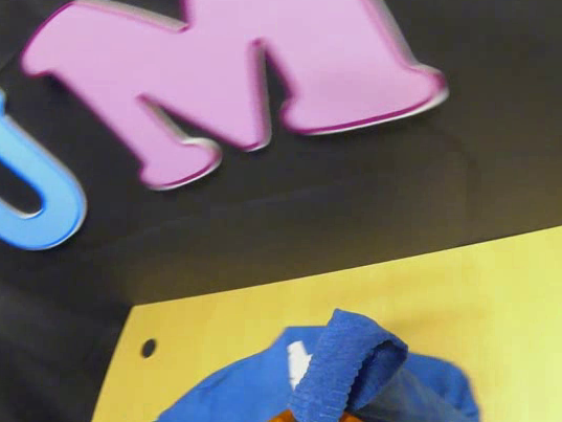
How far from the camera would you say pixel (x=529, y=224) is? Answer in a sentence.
The z-distance from the camera to pixel (x=529, y=224) is 0.419 meters.

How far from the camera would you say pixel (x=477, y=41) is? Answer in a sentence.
The z-distance from the camera to pixel (x=477, y=41) is 0.223 meters.

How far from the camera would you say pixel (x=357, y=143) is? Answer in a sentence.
The z-distance from the camera to pixel (x=357, y=143) is 0.340 meters.

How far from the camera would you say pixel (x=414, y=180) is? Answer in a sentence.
The z-distance from the camera to pixel (x=414, y=180) is 0.375 meters.

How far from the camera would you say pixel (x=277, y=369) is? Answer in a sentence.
The z-distance from the camera to pixel (x=277, y=369) is 0.462 meters.

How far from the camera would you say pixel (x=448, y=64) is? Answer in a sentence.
The z-distance from the camera to pixel (x=448, y=64) is 0.249 meters.

